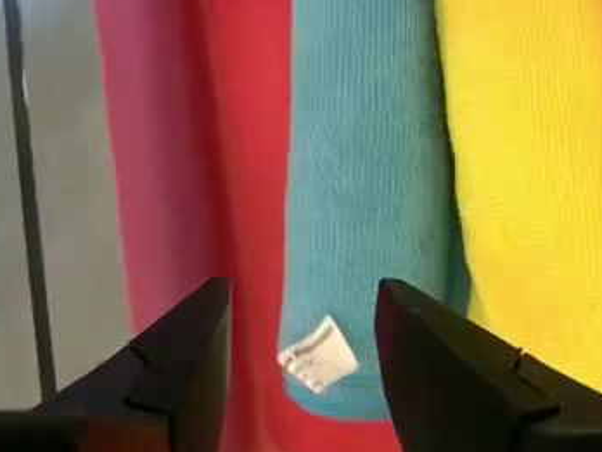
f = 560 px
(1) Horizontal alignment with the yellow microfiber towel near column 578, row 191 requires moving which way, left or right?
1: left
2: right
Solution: 2
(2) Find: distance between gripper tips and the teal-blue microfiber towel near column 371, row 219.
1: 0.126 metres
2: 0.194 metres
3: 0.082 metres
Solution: 3
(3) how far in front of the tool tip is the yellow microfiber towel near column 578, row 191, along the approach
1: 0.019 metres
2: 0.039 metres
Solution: 2
